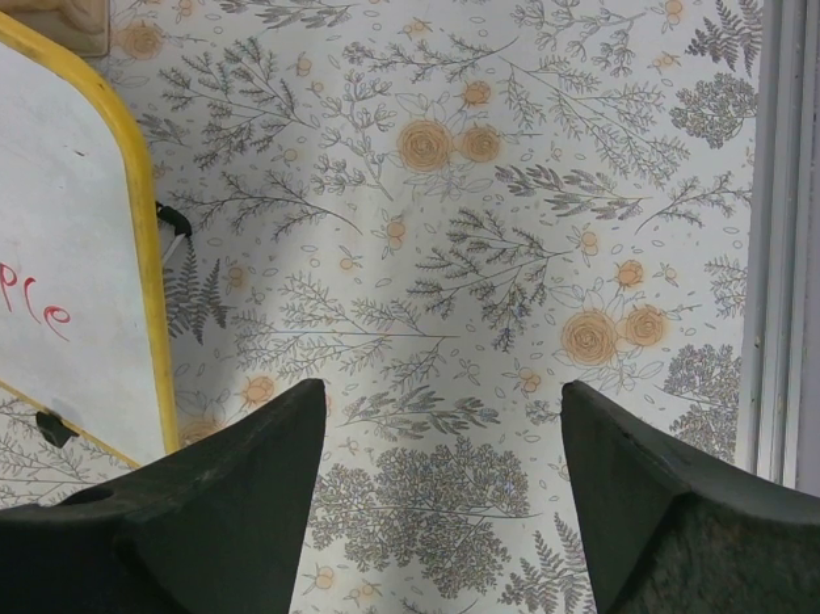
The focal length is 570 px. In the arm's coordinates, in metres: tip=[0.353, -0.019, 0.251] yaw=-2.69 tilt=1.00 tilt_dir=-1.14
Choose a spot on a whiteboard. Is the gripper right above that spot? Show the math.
Whiteboard: pixel (24, 252)
Spot straight below the gripper: (434, 387)
Gap right in the image ≈ -0.169 m
Gap up in the image ≈ 0.054 m
Image right, in the arm's axes = (cos(yaw), sin(yaw)) = (cos(-2.69), sin(-2.69)) = (-0.900, -0.436)
Image up, in the arm's axes = (-sin(yaw), cos(yaw)) = (0.436, -0.900)
Move = gap right × image right + gap up × image up = -0.169 × (-0.900, -0.436) + 0.054 × (0.436, -0.900) = (0.176, 0.025) m
New position = tip + move = (0.353, -0.019) + (0.176, 0.025) = (0.529, 0.006) m
Length of the move = √(0.176² + 0.025²) = 0.178 m
Lined up (within 0.02 m)? 0.178 ≥ 0.02, so no
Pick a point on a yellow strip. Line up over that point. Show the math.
Yellow strip: pixel (131, 141)
Spot straight below the gripper: (434, 387)
Gap right in the image ≈ -0.088 m
Gap up in the image ≈ 0.070 m
Image right, in the arm's axes = (cos(yaw), sin(yaw)) = (cos(-2.69), sin(-2.69)) = (-0.900, -0.436)
Image up, in the arm's axes = (-sin(yaw), cos(yaw)) = (0.436, -0.900)
Move = gap right × image right + gap up × image up = -0.088 × (-0.900, -0.436) + 0.070 × (0.436, -0.900) = (0.110, -0.025) m
New position = tip + move = (0.353, -0.019) + (0.110, -0.025) = (0.463, -0.044) m
Length of the move = √(0.110² + (-0.025)²) = 0.113 m
Lined up to begin with (within 0.02 m)? 0.113 ≥ 0.02, so no
